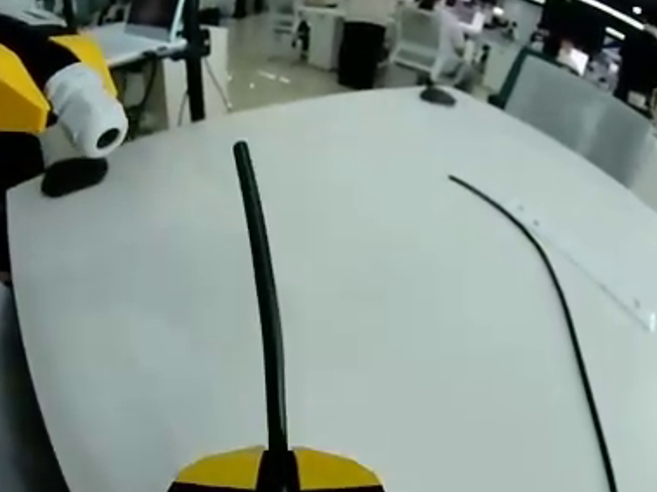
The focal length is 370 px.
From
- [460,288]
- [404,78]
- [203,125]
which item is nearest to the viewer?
[460,288]

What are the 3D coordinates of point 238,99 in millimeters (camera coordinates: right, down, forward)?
(-738, -1287, 2944)

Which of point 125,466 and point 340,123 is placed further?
point 340,123

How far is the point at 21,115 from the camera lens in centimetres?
7.7

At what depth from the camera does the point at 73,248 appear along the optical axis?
1.031 feet

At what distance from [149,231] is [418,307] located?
27.7 cm

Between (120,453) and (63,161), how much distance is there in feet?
1.335

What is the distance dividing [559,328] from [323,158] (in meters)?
0.379

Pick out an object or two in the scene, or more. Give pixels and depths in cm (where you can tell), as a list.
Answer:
- gland (94,127): 8.5 cm
- cable (262,274)

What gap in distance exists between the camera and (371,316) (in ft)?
1.005

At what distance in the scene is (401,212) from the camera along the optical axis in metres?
0.438

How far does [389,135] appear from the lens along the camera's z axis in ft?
2.060

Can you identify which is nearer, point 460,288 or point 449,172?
point 460,288

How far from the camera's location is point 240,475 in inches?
3.01

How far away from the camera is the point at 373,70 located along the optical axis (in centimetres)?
334.3

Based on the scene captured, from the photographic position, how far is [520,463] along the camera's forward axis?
21.3 cm

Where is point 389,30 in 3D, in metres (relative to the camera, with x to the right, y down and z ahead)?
(0.661, -2.061, 3.065)

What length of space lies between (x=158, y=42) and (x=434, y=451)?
63.8cm
